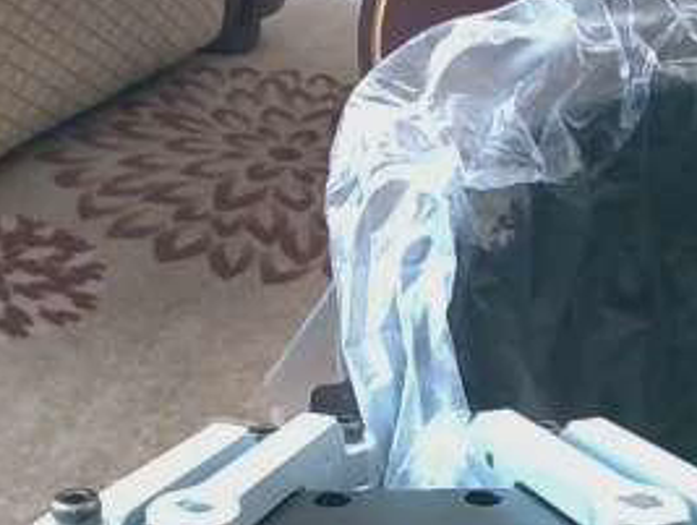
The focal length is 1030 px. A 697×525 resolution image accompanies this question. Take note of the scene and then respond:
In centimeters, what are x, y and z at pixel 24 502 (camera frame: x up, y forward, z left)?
(-16.3, 71.6, 22.2)

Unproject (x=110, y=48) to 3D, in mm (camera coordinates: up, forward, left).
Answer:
(245, 1155, 272)

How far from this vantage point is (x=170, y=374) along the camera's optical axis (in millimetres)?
859

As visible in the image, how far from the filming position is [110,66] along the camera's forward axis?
117.2 cm

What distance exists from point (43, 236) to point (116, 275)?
97 mm

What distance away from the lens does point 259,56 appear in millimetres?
1504

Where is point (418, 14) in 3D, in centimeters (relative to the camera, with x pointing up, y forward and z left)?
(16.2, 65.9, -4.6)

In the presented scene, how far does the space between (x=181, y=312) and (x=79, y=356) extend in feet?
0.361

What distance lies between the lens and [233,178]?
1.169 m

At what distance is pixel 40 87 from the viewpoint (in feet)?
3.435

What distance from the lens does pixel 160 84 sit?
136.2cm

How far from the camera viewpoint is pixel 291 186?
3.839 ft

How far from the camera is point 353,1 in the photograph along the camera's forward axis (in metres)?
1.794

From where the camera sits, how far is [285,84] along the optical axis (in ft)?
4.693
